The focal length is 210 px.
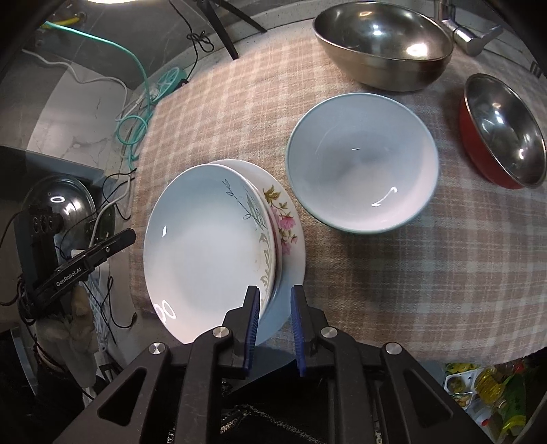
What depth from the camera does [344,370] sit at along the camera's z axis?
2.19 inches

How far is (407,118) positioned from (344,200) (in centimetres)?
8.8

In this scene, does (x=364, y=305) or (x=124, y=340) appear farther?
(x=124, y=340)

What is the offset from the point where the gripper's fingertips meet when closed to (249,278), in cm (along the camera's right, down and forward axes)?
(-2.4, 0.0, 5.3)

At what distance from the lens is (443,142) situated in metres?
0.141

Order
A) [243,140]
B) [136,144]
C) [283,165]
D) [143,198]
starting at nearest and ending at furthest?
1. [283,165]
2. [243,140]
3. [143,198]
4. [136,144]

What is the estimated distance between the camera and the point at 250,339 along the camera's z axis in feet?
0.250

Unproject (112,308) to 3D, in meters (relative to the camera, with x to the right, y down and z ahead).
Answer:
(-0.434, 0.192, 0.416)

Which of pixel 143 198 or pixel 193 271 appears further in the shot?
pixel 143 198

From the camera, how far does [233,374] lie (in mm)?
63

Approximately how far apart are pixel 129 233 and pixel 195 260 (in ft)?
0.281

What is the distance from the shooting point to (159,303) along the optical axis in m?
0.207

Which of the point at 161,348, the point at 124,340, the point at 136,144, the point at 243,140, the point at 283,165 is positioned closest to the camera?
the point at 161,348

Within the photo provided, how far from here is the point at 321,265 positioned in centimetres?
18.8

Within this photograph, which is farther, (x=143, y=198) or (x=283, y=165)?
(x=143, y=198)

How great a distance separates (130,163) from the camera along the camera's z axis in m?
0.415

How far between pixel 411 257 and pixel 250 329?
149mm

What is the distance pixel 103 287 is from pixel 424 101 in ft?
2.417

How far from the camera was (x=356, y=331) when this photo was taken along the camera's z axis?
0.559 ft

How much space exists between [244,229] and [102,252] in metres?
0.160

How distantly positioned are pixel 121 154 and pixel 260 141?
19.58 inches

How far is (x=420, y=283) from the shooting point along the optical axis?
0.149 m

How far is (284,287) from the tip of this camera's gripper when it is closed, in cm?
4.2

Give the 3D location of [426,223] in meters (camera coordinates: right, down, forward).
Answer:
(0.133, -0.012, 0.151)

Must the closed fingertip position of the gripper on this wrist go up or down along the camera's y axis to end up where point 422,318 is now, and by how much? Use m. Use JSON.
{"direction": "down", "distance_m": 0.036}

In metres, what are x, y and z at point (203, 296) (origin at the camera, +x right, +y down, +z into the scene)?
(-0.075, 0.062, 0.208)

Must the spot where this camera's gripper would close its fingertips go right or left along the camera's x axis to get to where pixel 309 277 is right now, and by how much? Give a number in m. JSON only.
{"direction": "right", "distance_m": 0.031}
